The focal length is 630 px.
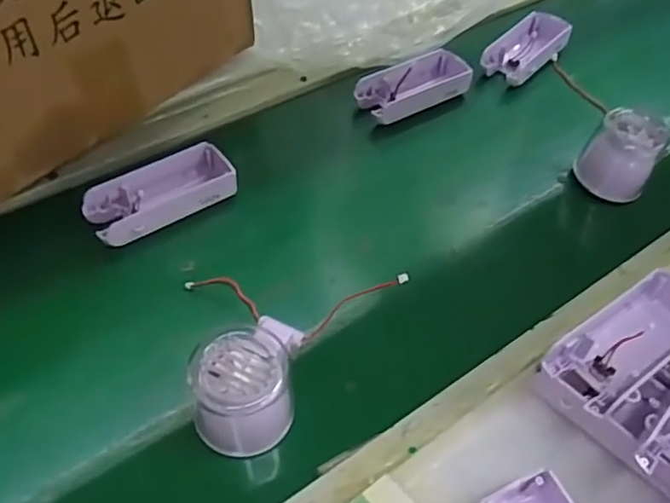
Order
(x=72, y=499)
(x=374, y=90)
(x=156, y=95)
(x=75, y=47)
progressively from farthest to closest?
1. (x=374, y=90)
2. (x=156, y=95)
3. (x=75, y=47)
4. (x=72, y=499)

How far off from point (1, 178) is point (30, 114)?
0.049 meters

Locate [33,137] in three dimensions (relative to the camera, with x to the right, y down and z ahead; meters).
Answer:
(-0.210, -0.079, 0.435)

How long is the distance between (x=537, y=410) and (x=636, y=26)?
21.86 inches

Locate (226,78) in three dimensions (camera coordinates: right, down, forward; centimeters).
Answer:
(-10.0, -15.9, 57.5)

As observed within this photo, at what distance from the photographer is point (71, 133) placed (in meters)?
0.458

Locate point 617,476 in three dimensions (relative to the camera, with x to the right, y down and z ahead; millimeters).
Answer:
(158, 126, 350)

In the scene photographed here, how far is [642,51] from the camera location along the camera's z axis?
27.83 inches

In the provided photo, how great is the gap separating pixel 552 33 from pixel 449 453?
1.521 feet

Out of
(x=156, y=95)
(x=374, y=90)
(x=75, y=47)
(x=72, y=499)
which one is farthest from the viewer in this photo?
(x=374, y=90)

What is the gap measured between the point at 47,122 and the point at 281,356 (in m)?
0.242

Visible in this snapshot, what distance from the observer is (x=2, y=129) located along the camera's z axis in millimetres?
412

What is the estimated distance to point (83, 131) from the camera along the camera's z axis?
0.465 m

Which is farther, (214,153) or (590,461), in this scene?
(214,153)

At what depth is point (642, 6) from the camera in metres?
0.740

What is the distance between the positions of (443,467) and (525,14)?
1.675ft

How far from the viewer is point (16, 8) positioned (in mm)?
382

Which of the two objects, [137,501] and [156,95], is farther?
[156,95]

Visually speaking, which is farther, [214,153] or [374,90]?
[374,90]

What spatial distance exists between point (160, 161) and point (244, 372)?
211 millimetres

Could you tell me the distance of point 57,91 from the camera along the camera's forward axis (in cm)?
43.2

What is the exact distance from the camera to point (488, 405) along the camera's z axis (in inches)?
14.74

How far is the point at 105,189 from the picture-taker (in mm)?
463
